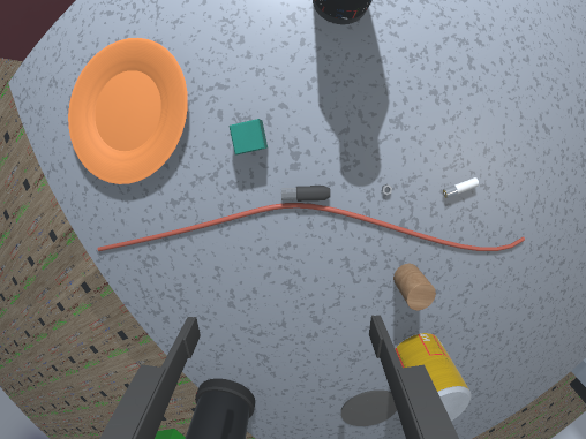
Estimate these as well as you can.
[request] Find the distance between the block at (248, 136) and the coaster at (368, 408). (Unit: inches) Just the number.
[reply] 16.5
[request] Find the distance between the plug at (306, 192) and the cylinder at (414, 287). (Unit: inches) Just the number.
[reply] 5.6
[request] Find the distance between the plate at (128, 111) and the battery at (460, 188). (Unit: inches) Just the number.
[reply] 14.6
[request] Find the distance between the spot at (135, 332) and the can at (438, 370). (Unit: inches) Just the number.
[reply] 67.0
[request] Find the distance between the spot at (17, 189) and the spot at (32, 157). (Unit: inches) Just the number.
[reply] 10.8
